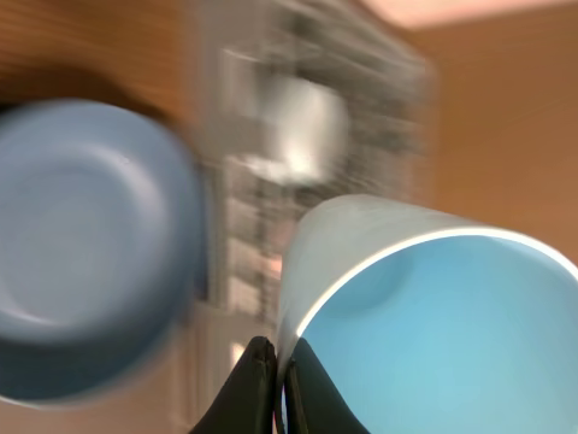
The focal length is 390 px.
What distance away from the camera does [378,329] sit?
15.6 centimetres

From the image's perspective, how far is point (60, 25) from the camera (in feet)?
0.912

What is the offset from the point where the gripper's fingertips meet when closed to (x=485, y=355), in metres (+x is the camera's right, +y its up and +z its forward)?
(0.065, -0.009, 0.027)

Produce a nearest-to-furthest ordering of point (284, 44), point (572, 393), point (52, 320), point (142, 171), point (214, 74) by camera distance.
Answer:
point (572, 393) < point (52, 320) < point (142, 171) < point (214, 74) < point (284, 44)

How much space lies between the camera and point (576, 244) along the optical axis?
0.732 m

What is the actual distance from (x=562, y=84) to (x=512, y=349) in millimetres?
773

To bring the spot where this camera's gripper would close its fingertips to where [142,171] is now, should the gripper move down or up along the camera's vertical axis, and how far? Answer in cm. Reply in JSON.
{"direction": "up", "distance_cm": 7.2}

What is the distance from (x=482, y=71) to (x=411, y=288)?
2.463 feet

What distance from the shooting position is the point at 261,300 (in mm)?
379

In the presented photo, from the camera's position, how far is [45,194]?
0.903 feet

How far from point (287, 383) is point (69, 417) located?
324 millimetres

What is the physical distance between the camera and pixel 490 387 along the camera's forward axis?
117 millimetres

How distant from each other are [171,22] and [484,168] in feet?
2.154

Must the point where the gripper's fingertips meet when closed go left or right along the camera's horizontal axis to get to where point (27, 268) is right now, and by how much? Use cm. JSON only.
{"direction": "left", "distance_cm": 18.2}

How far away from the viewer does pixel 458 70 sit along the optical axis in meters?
0.781

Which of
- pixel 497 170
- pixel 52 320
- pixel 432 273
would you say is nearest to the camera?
pixel 432 273

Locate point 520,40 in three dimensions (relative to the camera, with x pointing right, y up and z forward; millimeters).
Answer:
(422, 322, 726)

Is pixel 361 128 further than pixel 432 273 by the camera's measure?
Yes

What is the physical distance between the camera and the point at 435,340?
0.139 m

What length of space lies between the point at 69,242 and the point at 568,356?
30.8cm

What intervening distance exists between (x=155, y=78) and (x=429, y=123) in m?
0.625

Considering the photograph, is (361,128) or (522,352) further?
(361,128)

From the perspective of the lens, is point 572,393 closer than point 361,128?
Yes

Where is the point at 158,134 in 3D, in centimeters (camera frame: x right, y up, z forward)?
(-10.2, 6.4, 29.9)

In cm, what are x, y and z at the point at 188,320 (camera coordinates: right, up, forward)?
(-10.7, -10.9, 40.9)

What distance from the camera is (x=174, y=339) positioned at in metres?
0.399

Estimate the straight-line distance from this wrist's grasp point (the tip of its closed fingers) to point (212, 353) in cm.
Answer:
34.3
